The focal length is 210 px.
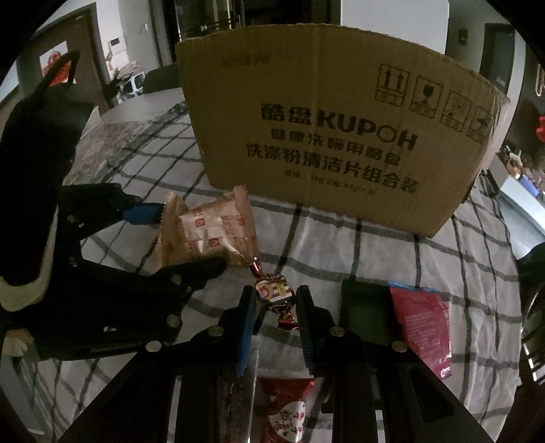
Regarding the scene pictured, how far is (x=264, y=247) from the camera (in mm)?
166

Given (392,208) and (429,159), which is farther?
(392,208)

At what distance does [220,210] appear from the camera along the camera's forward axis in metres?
0.142

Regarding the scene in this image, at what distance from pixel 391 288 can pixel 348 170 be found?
87 millimetres

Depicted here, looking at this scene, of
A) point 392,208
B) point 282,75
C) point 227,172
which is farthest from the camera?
point 227,172

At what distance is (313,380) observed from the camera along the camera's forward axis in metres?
0.100

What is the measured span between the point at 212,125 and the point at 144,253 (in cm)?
12.7

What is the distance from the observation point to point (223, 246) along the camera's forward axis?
0.143m

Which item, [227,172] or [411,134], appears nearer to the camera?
[411,134]

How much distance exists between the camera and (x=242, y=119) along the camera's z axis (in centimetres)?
13.1

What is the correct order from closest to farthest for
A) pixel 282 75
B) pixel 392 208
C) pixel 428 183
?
pixel 282 75
pixel 428 183
pixel 392 208

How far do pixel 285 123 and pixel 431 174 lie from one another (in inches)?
4.17

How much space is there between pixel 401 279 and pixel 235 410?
149 millimetres

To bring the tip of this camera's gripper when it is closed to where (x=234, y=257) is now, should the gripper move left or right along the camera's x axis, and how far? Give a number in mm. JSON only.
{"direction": "left", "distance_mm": 30}

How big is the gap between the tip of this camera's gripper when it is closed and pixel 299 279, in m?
0.025

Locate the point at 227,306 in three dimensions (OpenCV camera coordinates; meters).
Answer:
(-0.034, 0.050, 0.139)

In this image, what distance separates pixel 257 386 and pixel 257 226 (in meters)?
0.125

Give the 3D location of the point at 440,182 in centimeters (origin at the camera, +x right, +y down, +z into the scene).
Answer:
(11.6, -3.7, 11.1)

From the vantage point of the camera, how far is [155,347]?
0.197 feet

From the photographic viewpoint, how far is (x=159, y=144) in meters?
0.290

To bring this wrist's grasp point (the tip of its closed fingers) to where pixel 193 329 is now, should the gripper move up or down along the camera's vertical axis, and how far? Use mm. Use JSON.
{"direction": "down", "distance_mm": 30}

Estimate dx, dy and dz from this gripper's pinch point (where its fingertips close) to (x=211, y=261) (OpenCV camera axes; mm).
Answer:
(-45, -19, 8)

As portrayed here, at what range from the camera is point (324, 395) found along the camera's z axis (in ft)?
0.326

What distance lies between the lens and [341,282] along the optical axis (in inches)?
5.72

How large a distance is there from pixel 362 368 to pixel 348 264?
10.6 centimetres

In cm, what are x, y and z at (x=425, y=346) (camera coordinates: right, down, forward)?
(9.1, 6.8, 9.0)

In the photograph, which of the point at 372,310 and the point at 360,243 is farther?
the point at 360,243
